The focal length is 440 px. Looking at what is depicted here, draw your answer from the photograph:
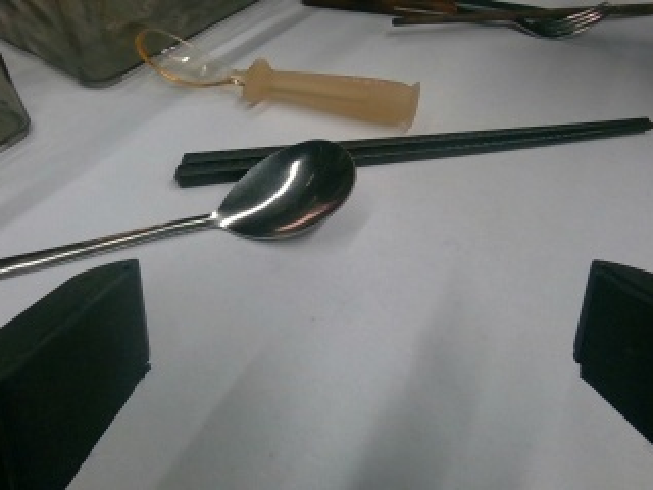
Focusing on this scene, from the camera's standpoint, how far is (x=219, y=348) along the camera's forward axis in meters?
0.13

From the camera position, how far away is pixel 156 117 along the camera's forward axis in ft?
0.63

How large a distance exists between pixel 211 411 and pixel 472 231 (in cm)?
11.6

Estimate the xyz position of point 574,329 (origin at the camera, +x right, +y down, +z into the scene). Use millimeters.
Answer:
(86, 29, 154)

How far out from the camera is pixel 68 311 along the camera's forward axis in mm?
60

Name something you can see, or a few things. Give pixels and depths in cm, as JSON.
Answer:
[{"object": "chopsticks", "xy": [500, 139], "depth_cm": 20.9}, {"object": "tan spoon", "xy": [327, 92], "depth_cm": 20.0}, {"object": "steel spoon", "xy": [290, 188], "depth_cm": 15.6}]

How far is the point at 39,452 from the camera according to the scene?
0.05 metres

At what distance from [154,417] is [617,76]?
31.0cm

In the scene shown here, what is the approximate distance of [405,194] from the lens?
0.601 ft

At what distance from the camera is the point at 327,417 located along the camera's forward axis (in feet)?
0.41

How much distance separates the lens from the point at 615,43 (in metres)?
0.30

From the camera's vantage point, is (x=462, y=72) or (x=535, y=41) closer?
(x=462, y=72)

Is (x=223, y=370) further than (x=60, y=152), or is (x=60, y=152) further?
(x=60, y=152)

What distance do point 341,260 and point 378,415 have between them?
54 millimetres

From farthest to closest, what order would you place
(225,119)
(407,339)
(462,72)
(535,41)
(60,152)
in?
1. (535,41)
2. (462,72)
3. (225,119)
4. (60,152)
5. (407,339)

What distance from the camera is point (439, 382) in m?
0.14

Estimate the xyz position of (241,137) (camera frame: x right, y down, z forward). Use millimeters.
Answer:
(-37, -46, 191)

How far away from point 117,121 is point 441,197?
141mm
